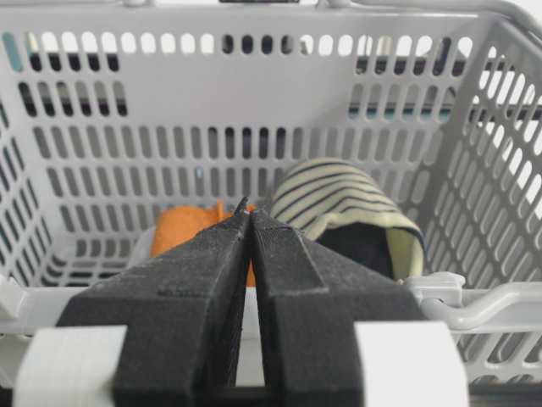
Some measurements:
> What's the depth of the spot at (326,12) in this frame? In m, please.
0.413 m.
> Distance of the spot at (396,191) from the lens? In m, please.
0.538 m.
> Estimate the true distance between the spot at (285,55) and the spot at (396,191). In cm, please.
18.6 cm.
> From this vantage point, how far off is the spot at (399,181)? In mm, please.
531 mm.
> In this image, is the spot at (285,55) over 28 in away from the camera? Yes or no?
No.
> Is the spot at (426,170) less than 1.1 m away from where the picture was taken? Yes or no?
Yes.
